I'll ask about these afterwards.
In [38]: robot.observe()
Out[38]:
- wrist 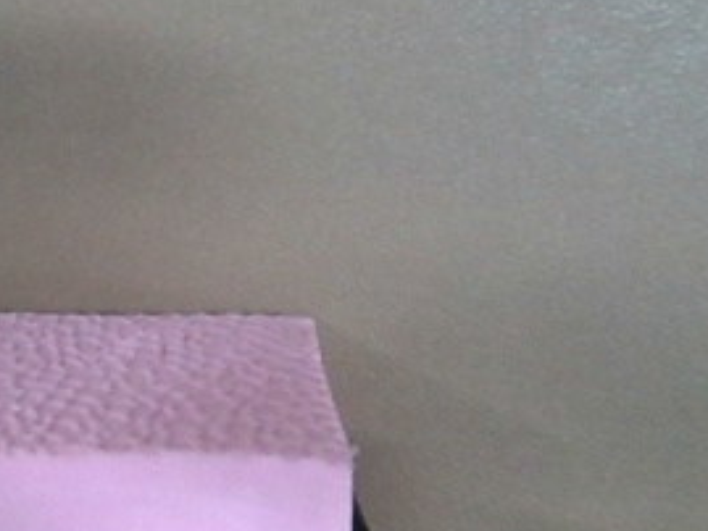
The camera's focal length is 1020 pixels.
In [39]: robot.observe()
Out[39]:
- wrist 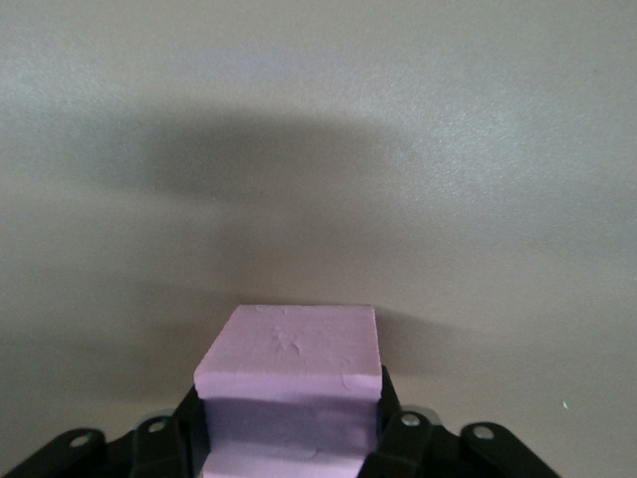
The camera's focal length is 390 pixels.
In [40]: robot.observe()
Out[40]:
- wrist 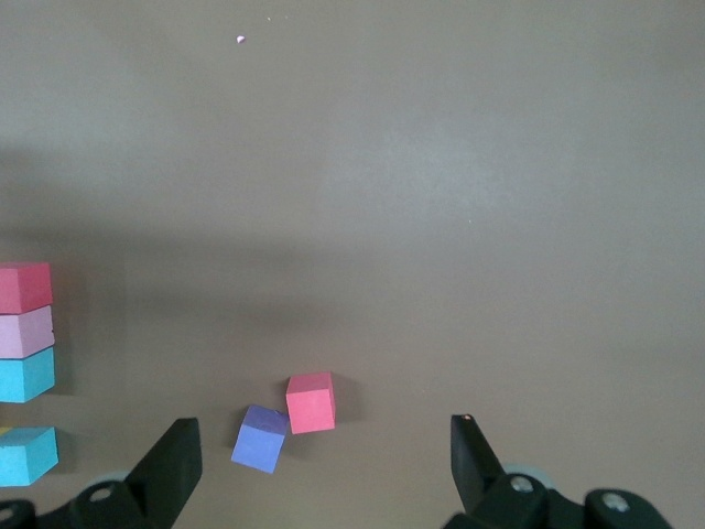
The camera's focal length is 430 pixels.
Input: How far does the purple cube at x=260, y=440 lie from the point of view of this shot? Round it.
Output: 58 centimeters
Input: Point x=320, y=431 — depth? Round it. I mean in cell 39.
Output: 13 centimeters
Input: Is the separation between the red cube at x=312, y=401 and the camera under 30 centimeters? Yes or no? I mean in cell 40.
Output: No
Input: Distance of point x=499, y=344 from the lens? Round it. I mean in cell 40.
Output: 62 centimeters
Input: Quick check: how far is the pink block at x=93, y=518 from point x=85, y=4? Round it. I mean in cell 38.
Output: 9 centimeters
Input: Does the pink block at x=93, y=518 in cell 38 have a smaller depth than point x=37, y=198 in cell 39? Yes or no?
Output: Yes
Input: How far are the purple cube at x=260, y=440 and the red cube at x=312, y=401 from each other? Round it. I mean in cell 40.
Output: 9 centimeters
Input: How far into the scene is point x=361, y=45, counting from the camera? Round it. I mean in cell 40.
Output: 56 centimeters
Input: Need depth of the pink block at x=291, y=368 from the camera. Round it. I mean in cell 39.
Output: 13 centimeters
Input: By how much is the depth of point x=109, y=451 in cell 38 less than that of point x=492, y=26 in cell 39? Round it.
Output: 3 centimeters
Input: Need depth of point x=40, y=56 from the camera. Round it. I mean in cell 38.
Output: 16 centimeters
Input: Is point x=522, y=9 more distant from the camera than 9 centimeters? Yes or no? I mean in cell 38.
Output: Yes
